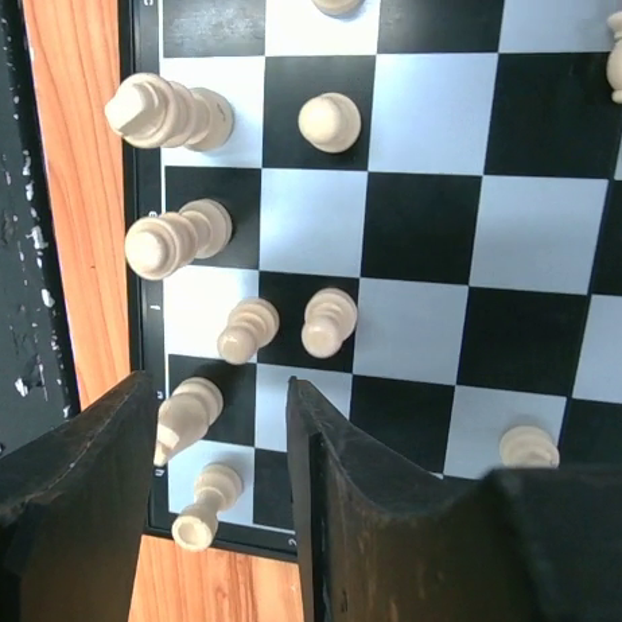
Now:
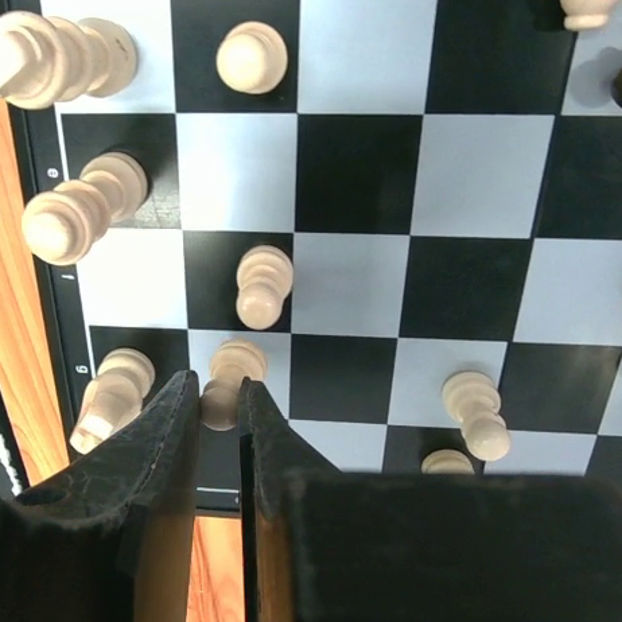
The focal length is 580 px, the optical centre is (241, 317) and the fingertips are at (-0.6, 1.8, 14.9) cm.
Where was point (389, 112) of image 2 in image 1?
[451, 172]
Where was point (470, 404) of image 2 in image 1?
[527, 455]
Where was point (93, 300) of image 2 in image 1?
[174, 330]
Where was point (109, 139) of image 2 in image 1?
[203, 188]
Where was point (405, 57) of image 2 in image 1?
[466, 125]
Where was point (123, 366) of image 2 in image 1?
[194, 391]
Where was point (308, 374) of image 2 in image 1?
[367, 416]
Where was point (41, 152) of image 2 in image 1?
[144, 196]
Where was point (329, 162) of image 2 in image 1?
[394, 215]
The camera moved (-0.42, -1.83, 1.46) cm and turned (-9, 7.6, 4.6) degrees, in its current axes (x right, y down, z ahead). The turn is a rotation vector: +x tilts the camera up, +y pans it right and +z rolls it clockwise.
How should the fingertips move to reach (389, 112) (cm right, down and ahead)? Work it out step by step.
In image 1: (451, 172)
Lens distortion: small
With the camera's turn undone = (451, 172) rotated by (9, -7.6, -4.6) degrees = (360, 64)
Shift in y = 64 − 112 = -48 px
Pixels from centre = 64 − 317 = -253 px
Depth = (focal length × move down − pixels from centre × move ahead) / shift = (580 × (-1.83) − (-253) × 1.46) / (-48) = (-1061.4 − (-369.38)) / (-48) = -692.02 / (-48) = 14.4 cm
Right of the camera = (x − centre x) × depth / focal length = (389 − 241) × 14.4 / 580 = 3.7 cm
Down from the camera = (y − centre y) × depth / focal length = (112 − 317) × 14.4 / 580 = -5.1 cm
From the fingertips = (right, down, depth) − fingertips = (3.7, -5.1, 14.4) − (-0.6, 1.8, 14.9) = (4.3, -6.9, -0.5) cm
Between the fingers? no
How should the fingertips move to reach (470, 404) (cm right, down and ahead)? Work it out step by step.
In image 1: (527, 455)
Lens distortion: small
With the camera's turn undone = (527, 455) rotated by (9, -7.6, -4.6) degrees = (438, 338)
Shift in y = 338 − 404 = -66 px
Pixels from centre = 338 − 317 = 21 px
Depth = (focal length × move down − pixels from centre × move ahead) / shift = (580 × (-1.83) − 21 × 1.46) / (-66) = (-1061.4 − 30.66) / (-66) = -1092.06 / (-66) = 16.5 cm
Right of the camera = (x − centre x) × depth / focal length = (470 − 241) × 16.5 / 580 = 6.5 cm
Down from the camera = (y − centre y) × depth / focal length = (404 − 317) × 16.5 / 580 = 2.5 cm
From the fingertips = (right, down, depth) − fingertips = (6.5, 2.5, 16.5) − (-0.6, 1.8, 14.9) = (7.1, 0.7, 1.6) cm
Between the fingers? no
